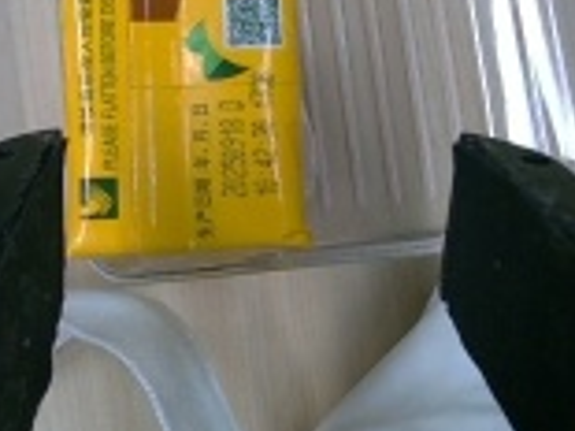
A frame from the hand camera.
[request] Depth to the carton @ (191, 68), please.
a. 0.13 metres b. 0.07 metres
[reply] a
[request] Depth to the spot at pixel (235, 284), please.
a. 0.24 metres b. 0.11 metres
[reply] a
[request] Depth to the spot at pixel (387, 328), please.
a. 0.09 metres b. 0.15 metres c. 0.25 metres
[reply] c
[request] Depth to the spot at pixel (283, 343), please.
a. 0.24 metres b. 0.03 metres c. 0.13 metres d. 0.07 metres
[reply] a
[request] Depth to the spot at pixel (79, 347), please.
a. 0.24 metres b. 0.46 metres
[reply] a
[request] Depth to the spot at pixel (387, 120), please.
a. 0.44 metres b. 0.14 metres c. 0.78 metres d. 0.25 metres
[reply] d
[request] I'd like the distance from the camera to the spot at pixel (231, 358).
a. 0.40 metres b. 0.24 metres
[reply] b
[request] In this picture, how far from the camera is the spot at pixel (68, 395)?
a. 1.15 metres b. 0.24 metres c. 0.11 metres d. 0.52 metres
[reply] b
